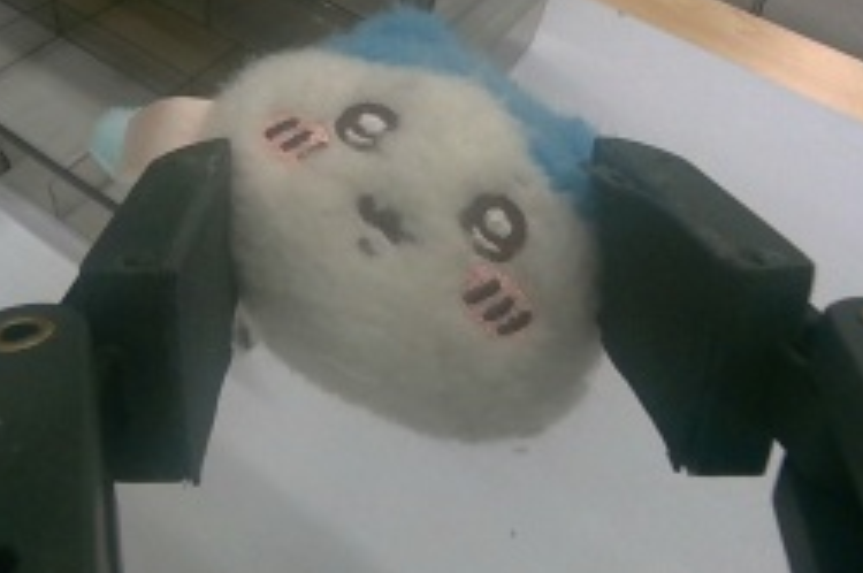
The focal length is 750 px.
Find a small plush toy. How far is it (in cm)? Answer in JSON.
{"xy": [415, 246], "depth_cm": 9.0}
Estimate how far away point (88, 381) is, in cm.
6.2
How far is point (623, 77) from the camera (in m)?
0.345
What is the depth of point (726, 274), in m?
0.072
